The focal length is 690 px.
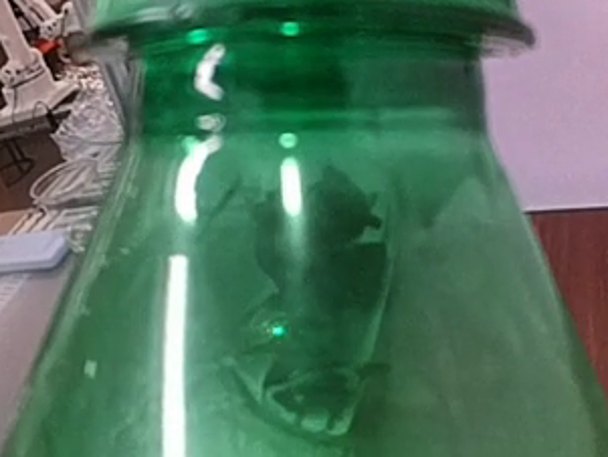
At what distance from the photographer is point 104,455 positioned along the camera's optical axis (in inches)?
1.91

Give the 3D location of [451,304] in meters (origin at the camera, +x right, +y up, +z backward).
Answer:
(0.011, -0.006, -0.051)

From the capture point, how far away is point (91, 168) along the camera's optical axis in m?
0.938

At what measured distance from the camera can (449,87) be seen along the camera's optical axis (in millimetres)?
55

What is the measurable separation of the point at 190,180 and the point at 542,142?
25.17 inches

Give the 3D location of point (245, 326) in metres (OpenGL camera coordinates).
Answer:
(-0.004, -0.007, -0.049)

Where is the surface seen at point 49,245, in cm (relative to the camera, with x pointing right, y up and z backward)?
(-32.1, -1.8, -82.6)

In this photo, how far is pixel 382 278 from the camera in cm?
5.0

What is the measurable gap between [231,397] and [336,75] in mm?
25

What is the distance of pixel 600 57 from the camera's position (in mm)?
576

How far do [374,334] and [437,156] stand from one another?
0.050ft

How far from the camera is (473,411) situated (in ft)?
0.160

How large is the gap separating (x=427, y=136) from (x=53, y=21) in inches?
52.94

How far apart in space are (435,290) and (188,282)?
1.8cm

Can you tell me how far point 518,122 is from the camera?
25.14 inches

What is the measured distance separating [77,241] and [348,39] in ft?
2.707

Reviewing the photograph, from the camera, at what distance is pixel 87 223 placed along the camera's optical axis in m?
0.854

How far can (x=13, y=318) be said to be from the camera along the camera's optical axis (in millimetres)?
737
